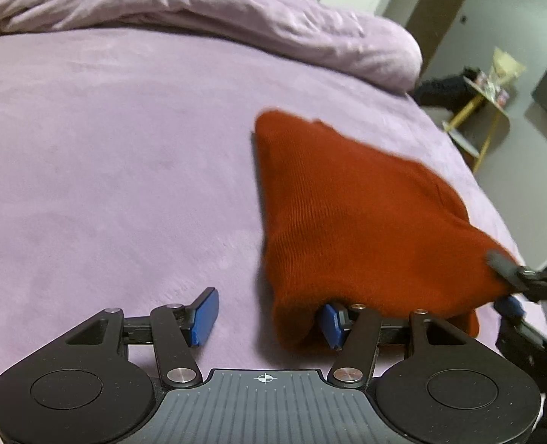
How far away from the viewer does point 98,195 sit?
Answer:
~7.8 inches
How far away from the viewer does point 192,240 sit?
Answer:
~8.0 inches
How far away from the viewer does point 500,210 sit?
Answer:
~58.2 inches
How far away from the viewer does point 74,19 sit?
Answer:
~17.6 inches
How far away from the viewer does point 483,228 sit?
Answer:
~14.8 inches
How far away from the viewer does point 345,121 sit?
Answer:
~17.2 inches
